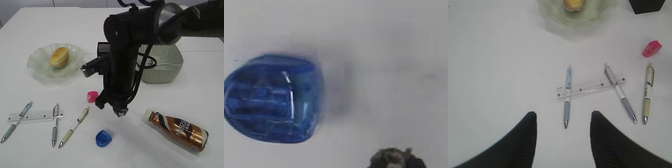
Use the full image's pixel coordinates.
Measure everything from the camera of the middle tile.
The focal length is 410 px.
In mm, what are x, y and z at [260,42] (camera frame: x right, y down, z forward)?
(-33, -19, 191)

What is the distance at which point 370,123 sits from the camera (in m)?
0.20

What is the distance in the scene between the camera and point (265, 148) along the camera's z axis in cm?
21.1

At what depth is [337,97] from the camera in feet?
0.64

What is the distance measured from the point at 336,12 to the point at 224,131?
3.23 inches

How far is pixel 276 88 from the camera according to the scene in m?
0.18

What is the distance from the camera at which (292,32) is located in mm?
187

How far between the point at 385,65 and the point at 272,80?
0.162 feet

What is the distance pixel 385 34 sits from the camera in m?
0.18

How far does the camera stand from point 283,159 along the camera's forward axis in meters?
0.21

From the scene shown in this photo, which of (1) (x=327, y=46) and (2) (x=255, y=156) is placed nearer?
(1) (x=327, y=46)

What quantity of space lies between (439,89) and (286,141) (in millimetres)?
74

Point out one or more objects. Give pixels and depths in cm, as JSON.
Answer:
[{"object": "blue pencil sharpener", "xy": [270, 98], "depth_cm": 18.3}]

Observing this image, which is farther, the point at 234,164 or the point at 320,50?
the point at 234,164

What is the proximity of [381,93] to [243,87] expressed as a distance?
6.0 centimetres

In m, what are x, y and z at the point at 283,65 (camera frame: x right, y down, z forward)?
(-0.022, -0.008, 0.178)

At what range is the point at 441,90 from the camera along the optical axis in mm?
183
